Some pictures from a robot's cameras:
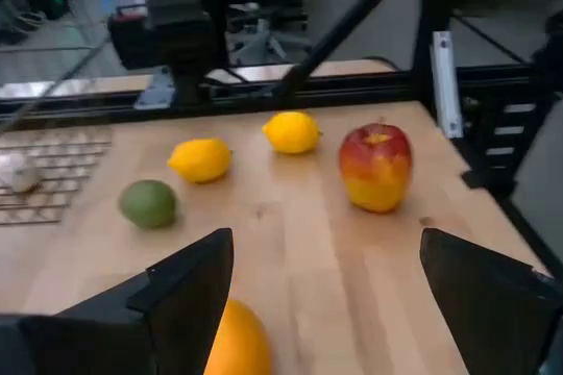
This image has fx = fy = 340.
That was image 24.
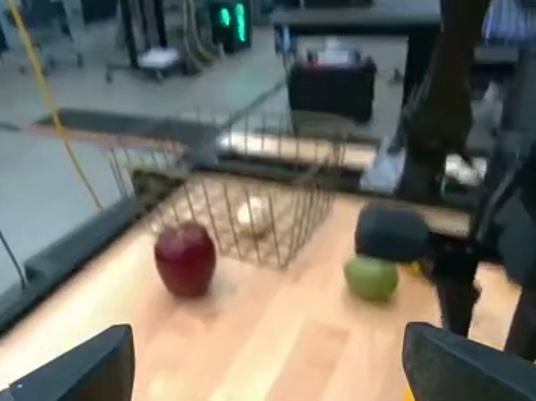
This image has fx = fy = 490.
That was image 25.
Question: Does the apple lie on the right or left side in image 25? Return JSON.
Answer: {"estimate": "left"}

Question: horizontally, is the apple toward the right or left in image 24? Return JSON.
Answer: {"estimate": "right"}

